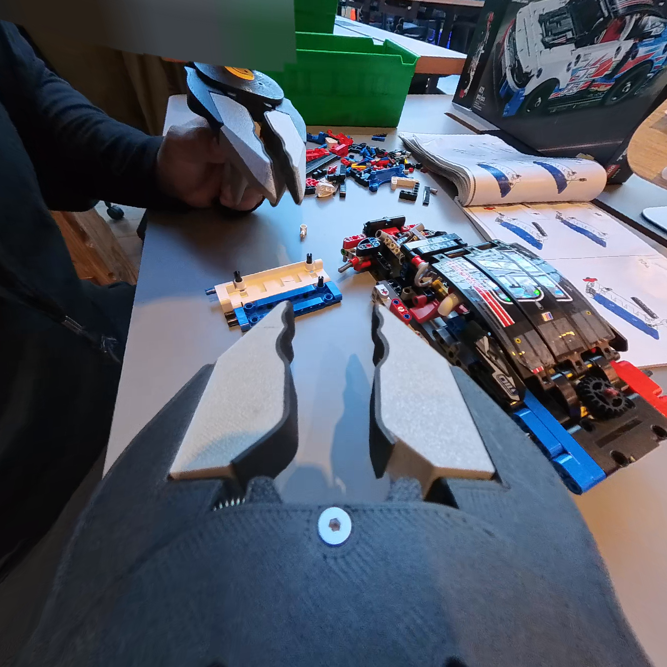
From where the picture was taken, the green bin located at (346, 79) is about 47.8 cm away.
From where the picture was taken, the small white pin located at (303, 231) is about 30.1 cm away.
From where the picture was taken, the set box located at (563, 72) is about 46.1 cm away.
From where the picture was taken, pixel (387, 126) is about 55.1 cm away.
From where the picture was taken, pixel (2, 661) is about 17.4 cm away.
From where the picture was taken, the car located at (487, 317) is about 15.2 cm away.
